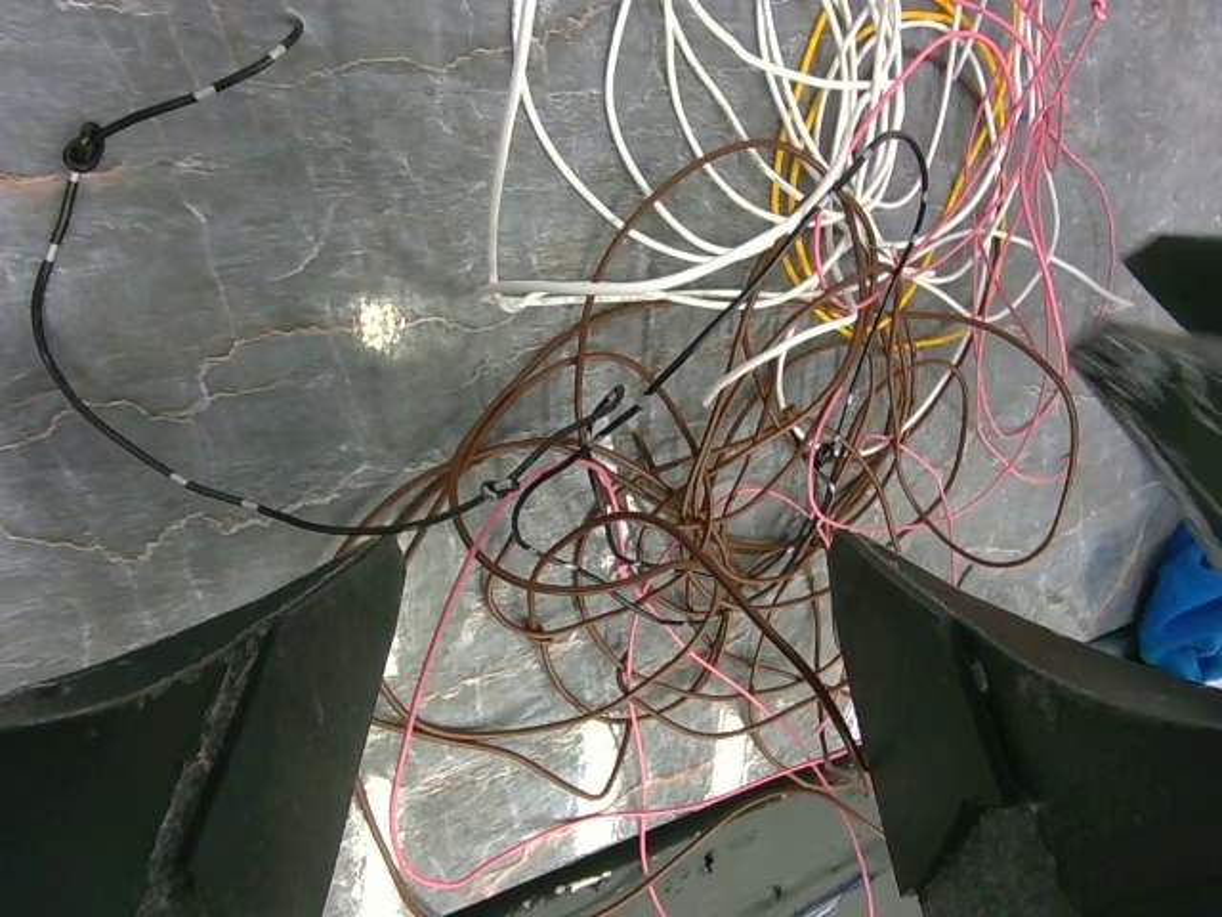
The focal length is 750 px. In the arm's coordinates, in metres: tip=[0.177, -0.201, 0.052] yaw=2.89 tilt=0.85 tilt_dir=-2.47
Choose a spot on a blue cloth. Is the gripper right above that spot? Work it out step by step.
Blue cloth: pixel (1180, 619)
Spot straight below the gripper: (520, 506)
Error right in the image ≈ 0.410 m
Error up in the image ≈ -0.137 m
Image right, in the arm's axes = (cos(yaw), sin(yaw)) = (cos(2.89), sin(2.89)) = (-0.969, 0.249)
Image up, in the arm's axes = (-sin(yaw), cos(yaw)) = (-0.249, -0.969)
Move = error right * image right + error up * image up = 0.410 * (-0.969, 0.249) + (-0.137) * (-0.249, -0.969) = (-0.363, 0.235) m
New position = tip + move = (0.177, -0.201) + (-0.363, 0.235) = (-0.186, 0.034) m
Length of the move = sqrt((-0.363)^2 + 0.235^2) = 0.432 m
Lined up (within 0.02 m)? 0.432 >= 0.02, so no
